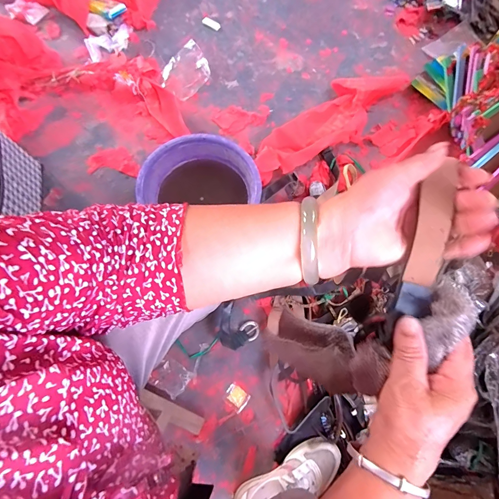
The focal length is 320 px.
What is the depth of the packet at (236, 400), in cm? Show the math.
Opposite edges: (227, 389), (246, 406)
Actual size ≈ 6.0 cm
Size in pixels = √((246 - 227)² + (406 - 389)²) = 25 px
Distance from the camera = focal length · actual size / size in pixels = 320 · 6.0 / 25 = 76.8 cm
